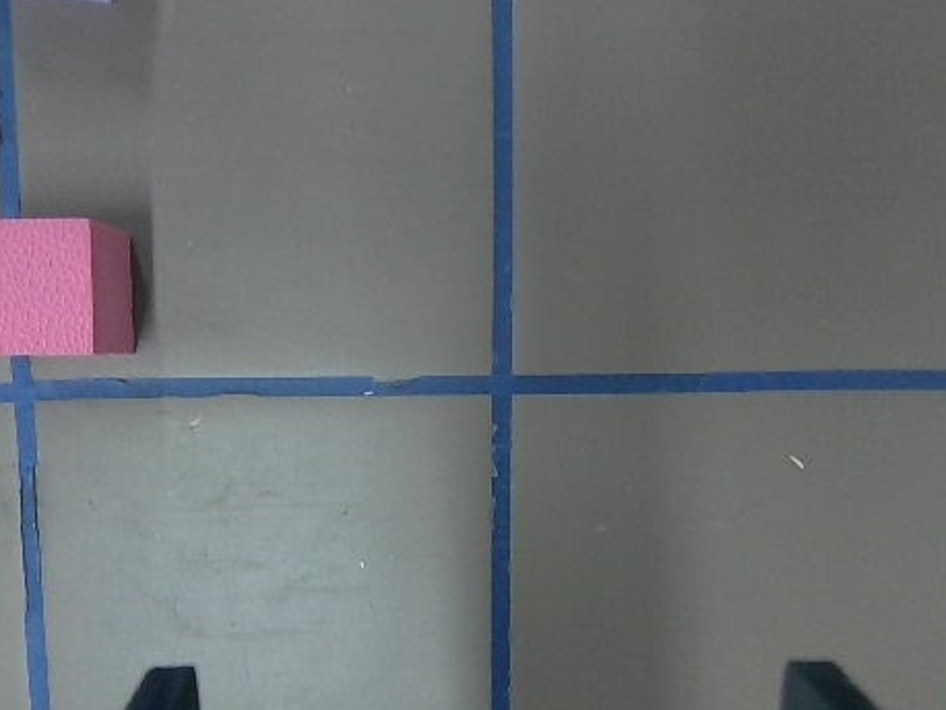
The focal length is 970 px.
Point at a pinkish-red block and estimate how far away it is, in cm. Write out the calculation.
Pixel: (42, 285)
Edge pixels: (43, 219), (43, 353)
Size in the image = 353 - 219 = 134 px
True size ≈ 5.8 cm
Depth = focal length * true size / size in the image = 970 * 5.8 / 134 = 42.0 cm
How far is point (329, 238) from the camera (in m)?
0.473
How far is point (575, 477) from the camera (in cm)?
48.7
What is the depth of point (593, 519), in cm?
49.0
